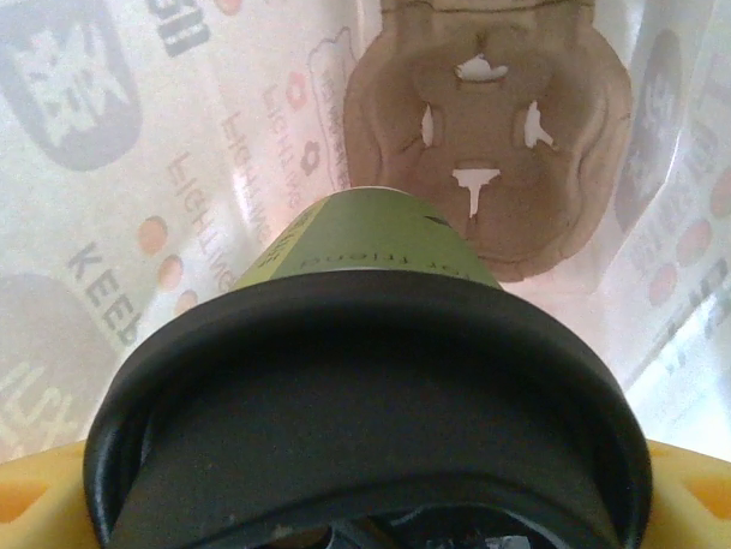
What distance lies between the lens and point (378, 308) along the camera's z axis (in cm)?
5.7

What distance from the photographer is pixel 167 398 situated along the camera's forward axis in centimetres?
6.4

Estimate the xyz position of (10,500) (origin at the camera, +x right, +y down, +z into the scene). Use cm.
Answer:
(-5.1, 3.3, 6.7)

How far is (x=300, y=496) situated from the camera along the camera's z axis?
0.05 meters

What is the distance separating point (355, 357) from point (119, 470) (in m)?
0.04

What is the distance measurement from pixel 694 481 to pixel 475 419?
0.04m

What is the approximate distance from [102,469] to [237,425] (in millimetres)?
29

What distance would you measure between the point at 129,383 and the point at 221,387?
12mm

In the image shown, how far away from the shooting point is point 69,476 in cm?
7.2

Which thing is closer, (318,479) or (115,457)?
(318,479)

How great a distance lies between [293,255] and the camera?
0.09 metres

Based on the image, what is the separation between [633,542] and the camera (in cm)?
7.7

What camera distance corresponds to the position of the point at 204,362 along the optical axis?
61 mm

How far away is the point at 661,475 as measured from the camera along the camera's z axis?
7.2cm

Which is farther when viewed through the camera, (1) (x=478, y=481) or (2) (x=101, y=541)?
(2) (x=101, y=541)

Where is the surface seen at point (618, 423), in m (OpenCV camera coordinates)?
(0.034, 0.020, 0.064)

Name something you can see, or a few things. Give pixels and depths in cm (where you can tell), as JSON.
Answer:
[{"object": "white printed bag", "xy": [159, 221]}, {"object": "takeout coffee", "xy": [367, 380], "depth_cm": 5.6}]

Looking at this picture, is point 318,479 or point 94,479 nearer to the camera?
point 318,479
